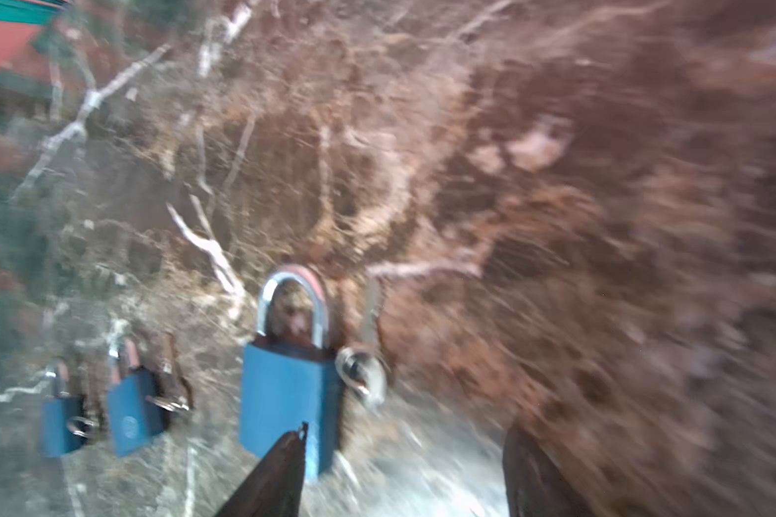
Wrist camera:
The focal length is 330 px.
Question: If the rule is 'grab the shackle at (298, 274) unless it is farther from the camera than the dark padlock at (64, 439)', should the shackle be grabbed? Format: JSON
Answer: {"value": "yes"}

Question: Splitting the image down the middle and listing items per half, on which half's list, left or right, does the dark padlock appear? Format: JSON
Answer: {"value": "left"}

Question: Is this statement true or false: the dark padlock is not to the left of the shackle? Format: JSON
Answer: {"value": "false"}

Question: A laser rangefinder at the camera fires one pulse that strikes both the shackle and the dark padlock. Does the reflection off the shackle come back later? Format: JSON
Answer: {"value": "no"}

